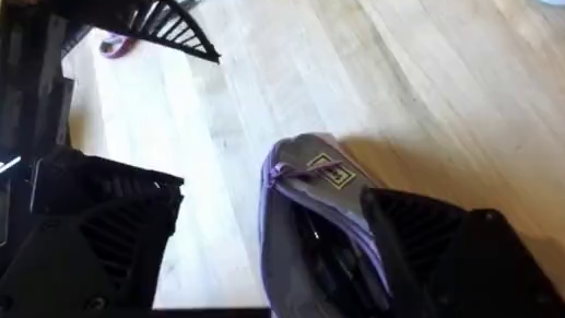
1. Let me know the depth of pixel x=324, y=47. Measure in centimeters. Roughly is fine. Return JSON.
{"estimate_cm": 44}
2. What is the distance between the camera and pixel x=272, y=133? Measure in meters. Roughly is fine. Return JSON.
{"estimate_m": 0.45}
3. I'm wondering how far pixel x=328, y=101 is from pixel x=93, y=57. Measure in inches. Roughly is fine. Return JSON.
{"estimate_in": 19}
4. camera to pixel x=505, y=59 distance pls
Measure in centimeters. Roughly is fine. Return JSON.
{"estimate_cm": 34}
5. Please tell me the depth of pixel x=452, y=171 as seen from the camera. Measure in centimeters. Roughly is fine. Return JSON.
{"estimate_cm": 34}
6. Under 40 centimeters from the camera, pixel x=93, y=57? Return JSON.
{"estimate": false}
